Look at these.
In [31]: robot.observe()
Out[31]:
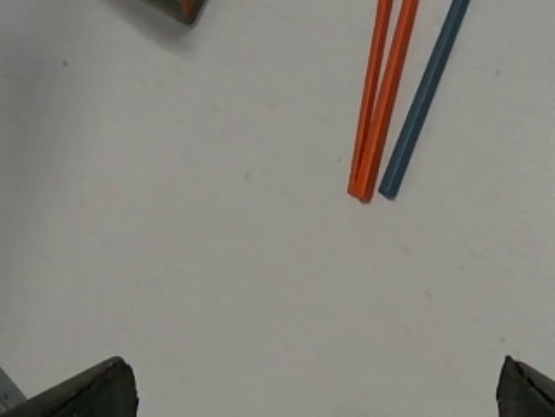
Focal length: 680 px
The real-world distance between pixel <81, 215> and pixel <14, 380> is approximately 126 mm.
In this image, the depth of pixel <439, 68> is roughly 301 mm.
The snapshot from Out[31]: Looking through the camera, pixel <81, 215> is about 452 mm away.
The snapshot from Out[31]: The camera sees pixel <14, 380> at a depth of 470 mm.
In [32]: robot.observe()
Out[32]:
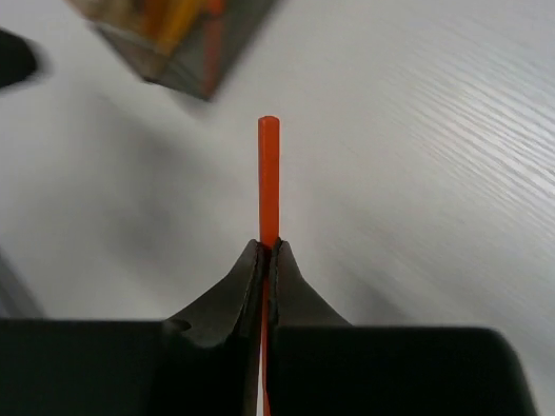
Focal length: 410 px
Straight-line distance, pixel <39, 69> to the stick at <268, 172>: 106 mm.
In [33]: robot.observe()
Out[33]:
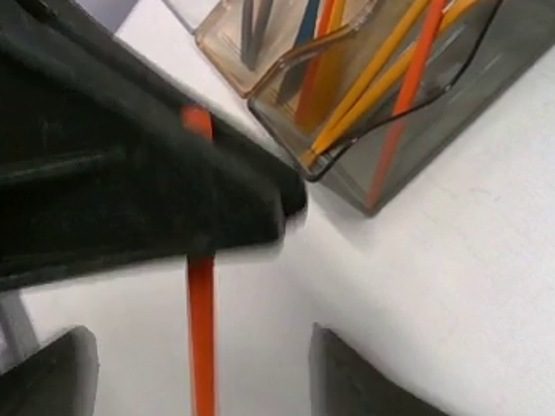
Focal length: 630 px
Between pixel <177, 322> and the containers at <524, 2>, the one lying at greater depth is pixel <177, 322>.
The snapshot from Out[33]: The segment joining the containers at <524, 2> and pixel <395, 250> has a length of 136 mm.
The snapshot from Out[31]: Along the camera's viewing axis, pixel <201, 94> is 400 mm out.
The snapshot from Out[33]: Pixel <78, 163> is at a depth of 130 mm.
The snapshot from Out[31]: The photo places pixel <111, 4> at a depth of 473 mm.
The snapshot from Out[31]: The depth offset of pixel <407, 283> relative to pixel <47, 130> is -205 mm.
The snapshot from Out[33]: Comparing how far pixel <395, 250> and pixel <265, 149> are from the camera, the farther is pixel <395, 250>.
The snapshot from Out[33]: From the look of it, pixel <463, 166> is 348 mm from the camera.
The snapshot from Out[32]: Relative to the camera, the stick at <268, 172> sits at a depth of 141 mm.
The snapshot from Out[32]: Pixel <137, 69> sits 260 mm from the camera.
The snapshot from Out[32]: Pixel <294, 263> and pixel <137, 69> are 198 mm apart.
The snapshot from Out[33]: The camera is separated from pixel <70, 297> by 512 mm.
